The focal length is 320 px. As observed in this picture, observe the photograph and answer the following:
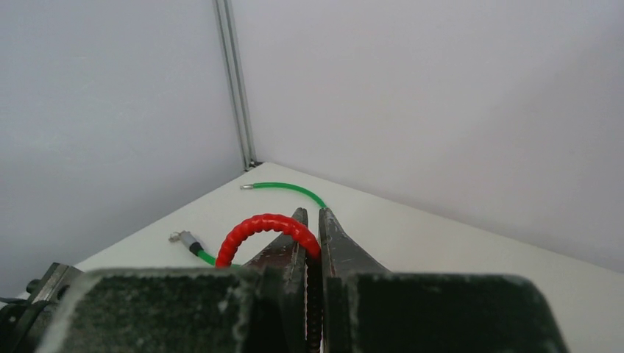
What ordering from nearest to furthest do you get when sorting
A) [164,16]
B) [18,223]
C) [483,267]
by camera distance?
[483,267]
[18,223]
[164,16]

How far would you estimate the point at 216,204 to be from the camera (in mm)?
714

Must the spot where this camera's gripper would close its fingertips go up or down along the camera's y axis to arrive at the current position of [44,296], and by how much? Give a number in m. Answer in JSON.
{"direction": "down", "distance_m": 0.028}

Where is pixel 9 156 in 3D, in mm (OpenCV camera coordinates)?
(-500, -34, 514)

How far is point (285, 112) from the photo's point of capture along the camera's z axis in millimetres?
779

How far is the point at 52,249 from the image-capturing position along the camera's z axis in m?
0.593

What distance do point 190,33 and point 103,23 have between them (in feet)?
0.581

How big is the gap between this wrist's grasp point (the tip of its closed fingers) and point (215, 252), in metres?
0.473

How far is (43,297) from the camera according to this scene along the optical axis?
0.120m

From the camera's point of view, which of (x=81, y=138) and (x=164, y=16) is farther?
(x=164, y=16)

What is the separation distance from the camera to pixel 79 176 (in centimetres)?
59.9

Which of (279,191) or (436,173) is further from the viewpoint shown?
(279,191)

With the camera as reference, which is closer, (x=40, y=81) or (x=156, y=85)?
(x=40, y=81)

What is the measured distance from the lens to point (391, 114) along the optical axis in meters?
0.612

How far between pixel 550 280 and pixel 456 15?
425mm

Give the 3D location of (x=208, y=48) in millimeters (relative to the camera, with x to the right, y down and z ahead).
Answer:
(-253, -305, 751)

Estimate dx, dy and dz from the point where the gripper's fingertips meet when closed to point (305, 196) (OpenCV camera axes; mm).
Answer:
(-20, 28, 571)

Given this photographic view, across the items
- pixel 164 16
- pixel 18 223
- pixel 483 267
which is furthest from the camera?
pixel 164 16

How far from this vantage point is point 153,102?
0.679m

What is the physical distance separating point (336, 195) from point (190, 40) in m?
0.482

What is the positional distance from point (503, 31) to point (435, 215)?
0.344 metres

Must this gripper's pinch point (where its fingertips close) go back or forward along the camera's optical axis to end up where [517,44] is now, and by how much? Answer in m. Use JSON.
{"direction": "forward", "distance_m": 0.299}

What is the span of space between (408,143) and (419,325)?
0.614m

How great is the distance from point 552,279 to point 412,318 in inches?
22.79

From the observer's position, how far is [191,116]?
0.762 m

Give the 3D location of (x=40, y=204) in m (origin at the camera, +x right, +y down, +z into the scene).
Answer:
(-0.492, 0.049, 0.561)

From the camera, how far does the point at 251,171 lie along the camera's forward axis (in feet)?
2.771
